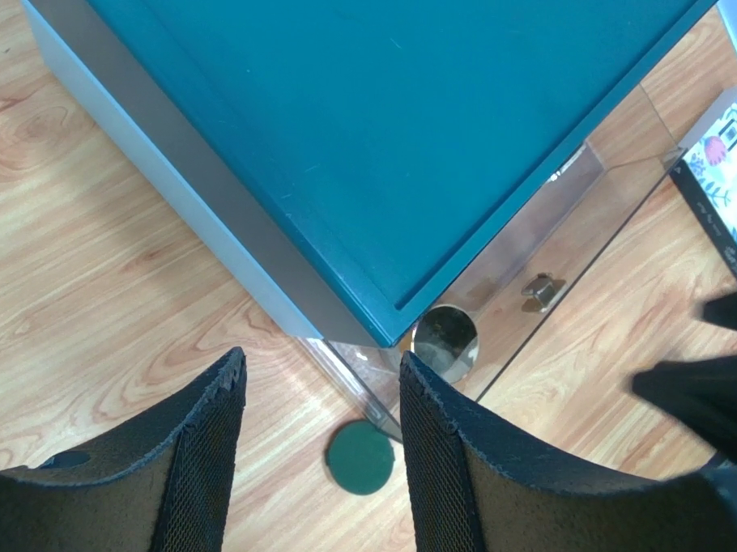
Prompt: Should the photographer's focus distance for the teal lid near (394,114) be set nearer or farther compared with that for the green disc?
Response: nearer

Prompt: Is it false that the green disc is closer to the camera than the teal lid?
Response: yes

Prompt: Sliding a ruler held flat across the picture from its bottom edge upward, which of the green disc or the teal lid does the ruler reach first?
Response: the green disc

